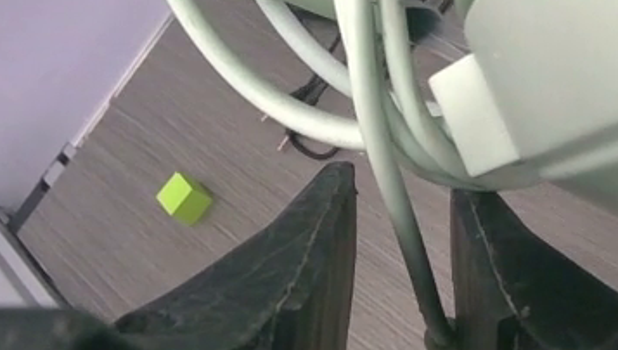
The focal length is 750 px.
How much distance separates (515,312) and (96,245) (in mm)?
585

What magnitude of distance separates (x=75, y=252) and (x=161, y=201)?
0.117m

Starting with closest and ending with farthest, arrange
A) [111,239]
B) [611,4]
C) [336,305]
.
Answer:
1. [611,4]
2. [336,305]
3. [111,239]

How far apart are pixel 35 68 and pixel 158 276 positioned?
0.271 m

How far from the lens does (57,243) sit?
658 mm

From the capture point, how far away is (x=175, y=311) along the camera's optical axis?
84 mm

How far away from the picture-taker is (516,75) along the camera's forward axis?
0.084 meters

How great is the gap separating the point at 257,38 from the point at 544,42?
548 mm

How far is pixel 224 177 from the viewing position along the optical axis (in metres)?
0.578

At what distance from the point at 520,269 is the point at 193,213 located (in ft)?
1.614

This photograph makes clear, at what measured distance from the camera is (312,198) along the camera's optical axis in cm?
12.6

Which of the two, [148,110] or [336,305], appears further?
[148,110]

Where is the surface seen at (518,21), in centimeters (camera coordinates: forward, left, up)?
(7.9, -2.3, 1.7)

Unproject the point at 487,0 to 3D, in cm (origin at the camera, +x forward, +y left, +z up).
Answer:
(8.1, -2.0, 2.0)

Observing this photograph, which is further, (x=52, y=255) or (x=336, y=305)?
(x=52, y=255)

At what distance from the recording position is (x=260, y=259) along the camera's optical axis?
10.0 cm

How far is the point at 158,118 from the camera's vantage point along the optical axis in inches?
25.46

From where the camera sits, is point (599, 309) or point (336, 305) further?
point (336, 305)

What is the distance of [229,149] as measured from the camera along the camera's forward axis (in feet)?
1.919

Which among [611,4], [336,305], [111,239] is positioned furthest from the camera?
[111,239]

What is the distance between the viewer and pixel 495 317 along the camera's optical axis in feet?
0.263

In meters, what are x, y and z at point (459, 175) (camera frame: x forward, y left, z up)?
(0.113, -0.023, 0.000)

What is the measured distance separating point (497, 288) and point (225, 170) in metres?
0.499
